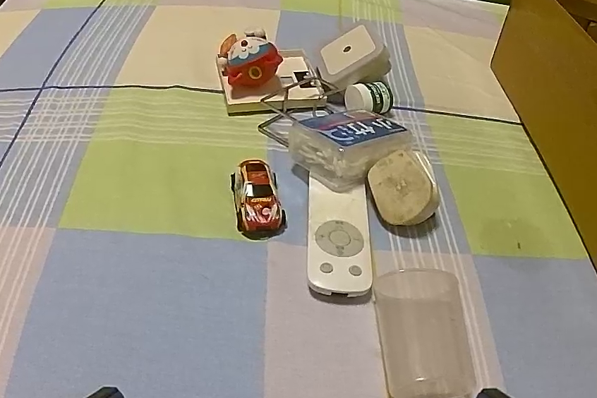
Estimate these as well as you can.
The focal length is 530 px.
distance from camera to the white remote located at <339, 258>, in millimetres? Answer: 328 mm
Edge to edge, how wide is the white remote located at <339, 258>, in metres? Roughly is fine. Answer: 0.04 m
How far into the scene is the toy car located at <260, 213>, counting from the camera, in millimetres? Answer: 344 mm
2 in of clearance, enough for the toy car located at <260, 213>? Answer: Yes
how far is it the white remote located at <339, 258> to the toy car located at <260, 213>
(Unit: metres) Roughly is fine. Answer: 0.06 m
